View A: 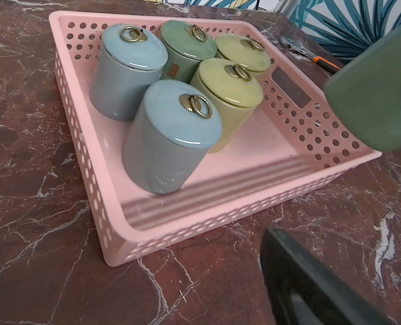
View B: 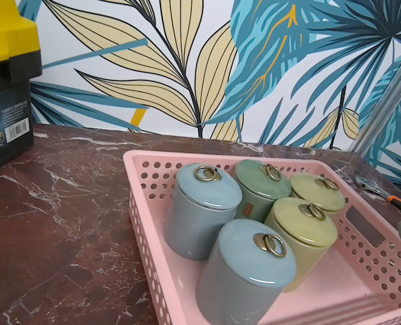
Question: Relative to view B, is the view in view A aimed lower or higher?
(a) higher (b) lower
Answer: (b) lower

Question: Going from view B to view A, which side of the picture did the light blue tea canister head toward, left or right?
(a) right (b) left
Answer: (b) left

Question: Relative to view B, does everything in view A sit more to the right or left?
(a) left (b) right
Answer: (a) left

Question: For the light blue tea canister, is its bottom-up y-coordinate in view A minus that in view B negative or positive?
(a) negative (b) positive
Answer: (b) positive

